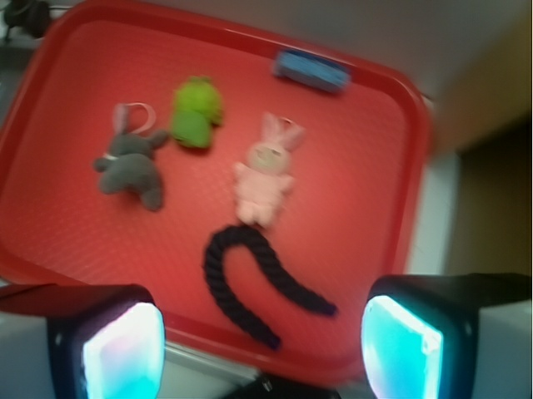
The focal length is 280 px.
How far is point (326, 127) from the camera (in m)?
0.27
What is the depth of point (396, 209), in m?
0.26
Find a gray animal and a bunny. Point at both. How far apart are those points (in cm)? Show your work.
Gray animal: at (127, 168), depth ≈ 21.7 cm
Bunny: at (263, 180), depth ≈ 23.3 cm
Offset across the image ≈ 11.0 cm
Depth offset = 23.3 - 21.7 = 1.6 cm
Distance = √(offset across the image² + depth offset²) = √(11.0² + 1.6²) = 11.1 cm
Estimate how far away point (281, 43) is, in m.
0.27
